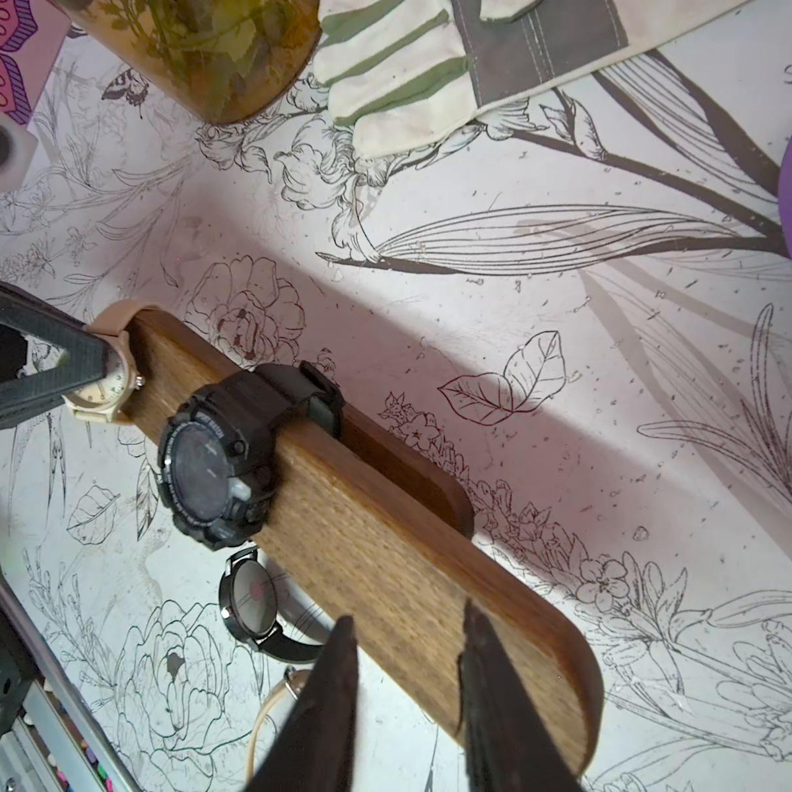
Query: To make space for a caption beside the black watch @ column 219, row 482, away from the beige watch @ column 96, row 402, should the image be padded on the right or left edge?
Result: right
Query: Taking horizontal pixel position as a number rising toward the right, does the black watch @ column 219, row 482 score higher than the beige watch @ column 96, row 402?
Result: yes
